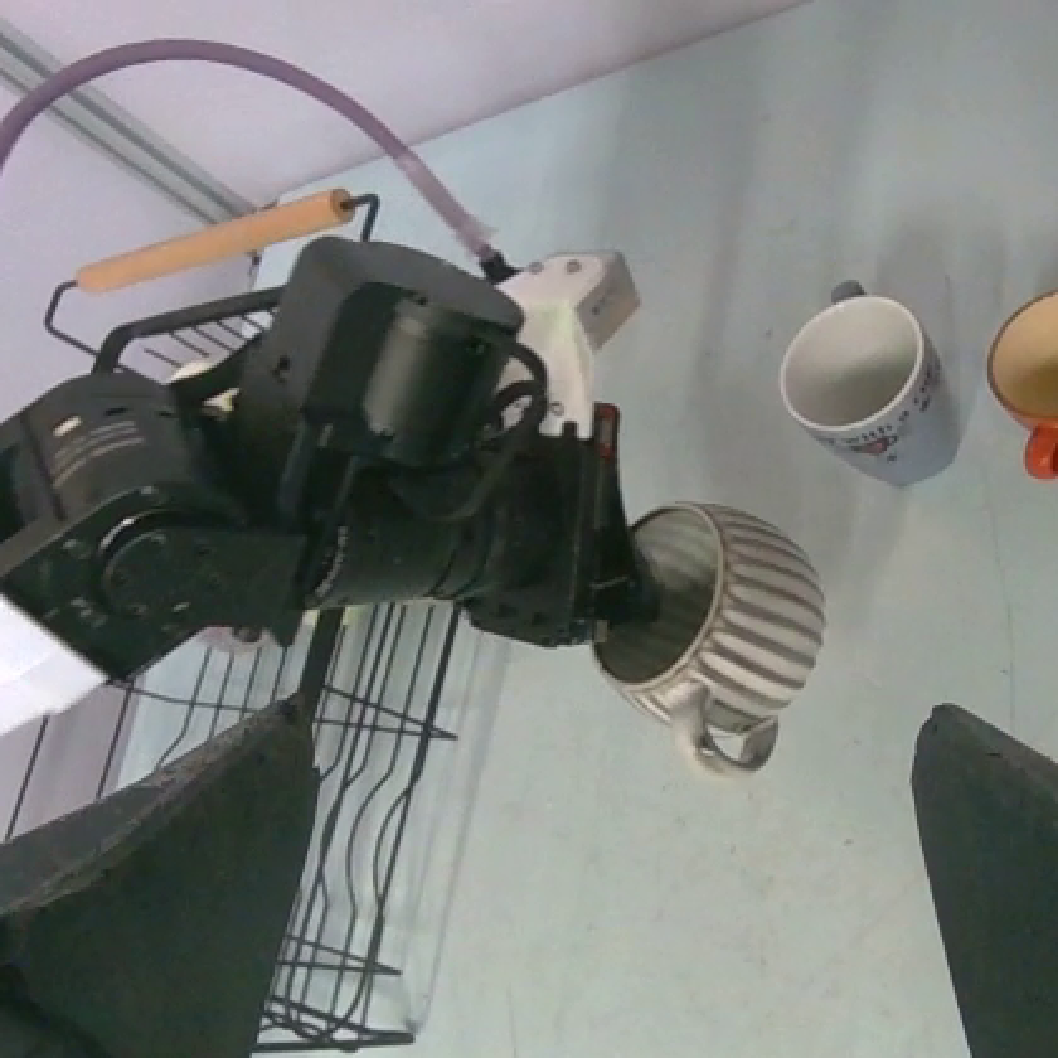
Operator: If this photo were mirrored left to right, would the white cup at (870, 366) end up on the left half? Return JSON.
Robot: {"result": "yes"}
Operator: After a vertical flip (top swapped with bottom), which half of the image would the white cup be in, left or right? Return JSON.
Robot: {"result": "right"}
